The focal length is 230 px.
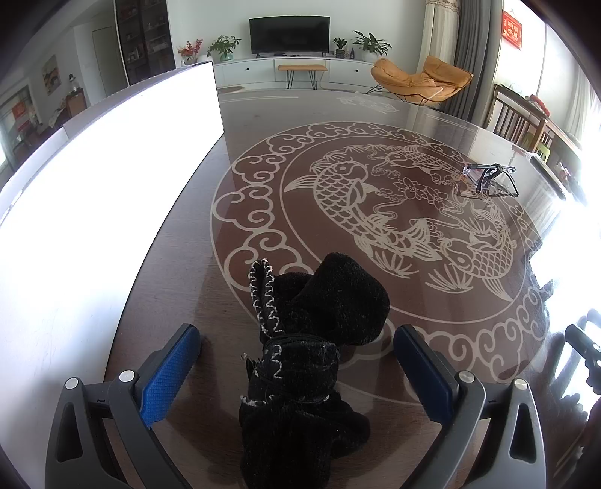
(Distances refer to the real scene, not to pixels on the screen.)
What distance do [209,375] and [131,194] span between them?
0.401ft

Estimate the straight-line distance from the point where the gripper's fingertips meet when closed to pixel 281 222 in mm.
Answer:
70

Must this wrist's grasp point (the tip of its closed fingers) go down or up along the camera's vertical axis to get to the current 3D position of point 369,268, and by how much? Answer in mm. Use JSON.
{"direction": "up", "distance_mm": 31}

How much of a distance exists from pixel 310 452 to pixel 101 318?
0.129 metres

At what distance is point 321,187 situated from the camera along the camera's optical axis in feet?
0.601

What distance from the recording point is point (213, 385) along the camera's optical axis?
100 mm

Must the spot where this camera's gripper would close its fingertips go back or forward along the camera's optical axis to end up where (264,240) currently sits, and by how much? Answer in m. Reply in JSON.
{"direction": "forward", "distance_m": 0.021}

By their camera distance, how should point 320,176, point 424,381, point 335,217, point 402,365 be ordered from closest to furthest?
point 424,381 < point 402,365 < point 335,217 < point 320,176

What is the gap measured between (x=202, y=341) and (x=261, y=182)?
13.5 centimetres

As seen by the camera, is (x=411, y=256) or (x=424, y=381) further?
(x=411, y=256)

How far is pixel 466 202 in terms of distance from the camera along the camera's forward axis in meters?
0.181

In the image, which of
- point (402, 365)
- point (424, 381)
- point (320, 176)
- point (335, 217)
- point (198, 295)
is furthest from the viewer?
point (320, 176)

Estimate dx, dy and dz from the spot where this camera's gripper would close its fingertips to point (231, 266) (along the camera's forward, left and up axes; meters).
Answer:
(0.010, 0.039, 0.031)

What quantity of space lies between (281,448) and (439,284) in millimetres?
131

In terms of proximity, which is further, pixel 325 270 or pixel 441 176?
pixel 441 176

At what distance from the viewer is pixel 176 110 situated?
147 mm

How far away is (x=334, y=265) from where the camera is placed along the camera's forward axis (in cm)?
9.3

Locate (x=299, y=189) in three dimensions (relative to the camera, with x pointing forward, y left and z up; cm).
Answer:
(18.2, -0.4, 5.8)

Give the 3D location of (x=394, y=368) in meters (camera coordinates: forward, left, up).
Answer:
(0.103, -0.052, -0.055)

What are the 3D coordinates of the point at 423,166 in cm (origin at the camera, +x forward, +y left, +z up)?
(21.3, -14.3, 10.6)

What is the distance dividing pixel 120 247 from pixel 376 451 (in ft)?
0.606

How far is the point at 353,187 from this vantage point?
7.23 inches

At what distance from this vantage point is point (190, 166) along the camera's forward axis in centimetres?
19.4

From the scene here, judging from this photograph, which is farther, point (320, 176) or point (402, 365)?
point (320, 176)

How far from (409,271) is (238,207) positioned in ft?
0.429

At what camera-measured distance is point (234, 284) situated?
5.23 inches

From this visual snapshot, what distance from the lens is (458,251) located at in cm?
14.6
